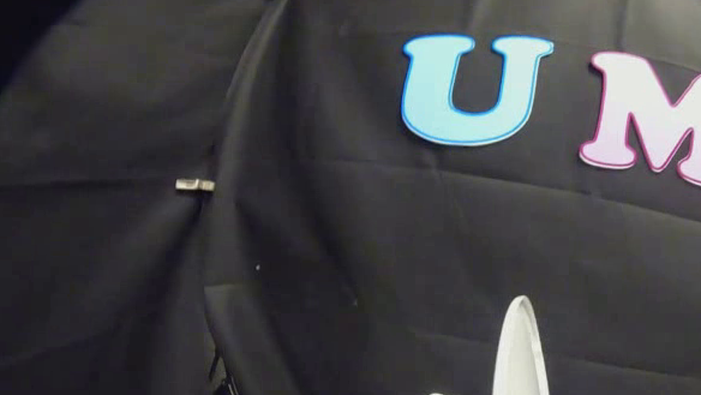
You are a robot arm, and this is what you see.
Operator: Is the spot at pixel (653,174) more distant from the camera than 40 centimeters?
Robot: yes
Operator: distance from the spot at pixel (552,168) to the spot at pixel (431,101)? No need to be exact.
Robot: ~34 centimeters
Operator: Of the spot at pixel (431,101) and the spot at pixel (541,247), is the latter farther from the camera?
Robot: no
